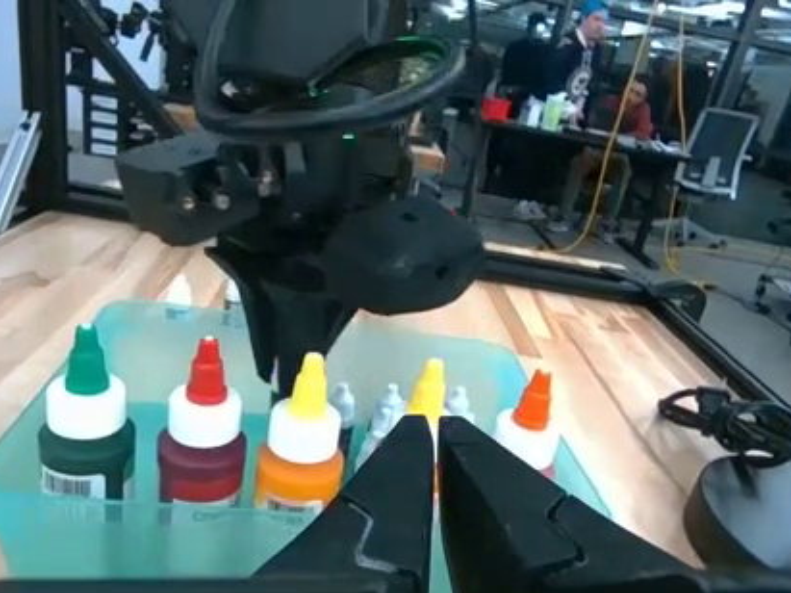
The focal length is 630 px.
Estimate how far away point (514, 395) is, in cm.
39.8
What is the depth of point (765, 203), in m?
3.938
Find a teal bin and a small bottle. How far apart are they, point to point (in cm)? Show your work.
Teal bin: at (70, 538), depth ≈ 21.9 cm
Small bottle: at (87, 434), depth ≈ 21.7 cm
Offset in the image plane ≈ 3.8 cm
Depth offset = 21.9 − 21.7 = 0.2 cm
Distance = √(offset in the image plane² + depth offset²) = √(3.8² + 0.2²) = 3.8 cm
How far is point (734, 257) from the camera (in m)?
4.125
